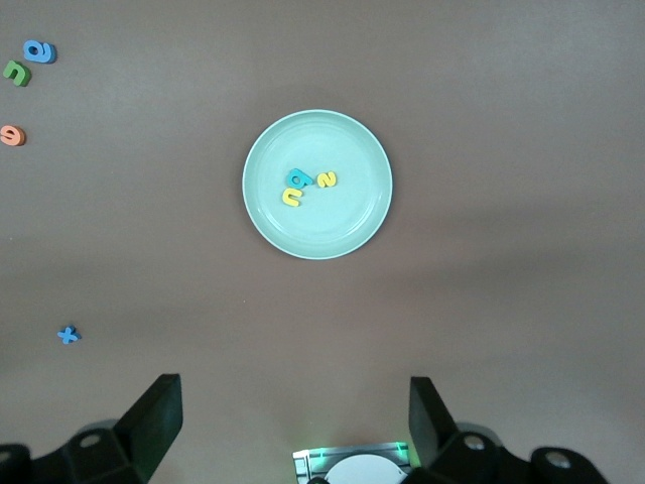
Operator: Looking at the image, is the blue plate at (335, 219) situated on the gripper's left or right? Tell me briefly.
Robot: Should be right.
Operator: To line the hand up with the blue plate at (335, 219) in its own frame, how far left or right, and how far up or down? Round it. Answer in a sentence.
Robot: The gripper should go 3 cm right and 5 cm up.
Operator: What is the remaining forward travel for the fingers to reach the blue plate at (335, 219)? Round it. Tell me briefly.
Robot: Around 39 cm forward.
